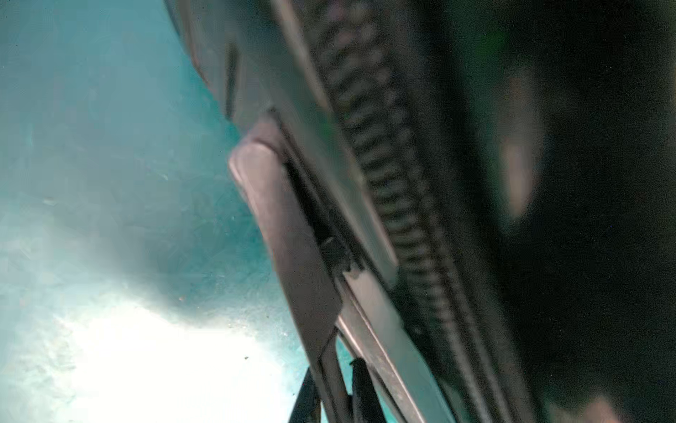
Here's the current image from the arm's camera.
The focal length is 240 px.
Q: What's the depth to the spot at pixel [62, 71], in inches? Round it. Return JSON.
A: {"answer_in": 3}
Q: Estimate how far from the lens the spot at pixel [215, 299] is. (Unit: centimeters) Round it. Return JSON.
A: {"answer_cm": 12}
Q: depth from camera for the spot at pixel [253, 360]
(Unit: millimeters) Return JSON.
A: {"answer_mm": 131}
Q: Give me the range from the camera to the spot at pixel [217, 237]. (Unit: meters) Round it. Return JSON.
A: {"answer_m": 0.12}
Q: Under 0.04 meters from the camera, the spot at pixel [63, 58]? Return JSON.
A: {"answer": false}
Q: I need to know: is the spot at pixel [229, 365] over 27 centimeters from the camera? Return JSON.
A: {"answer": false}
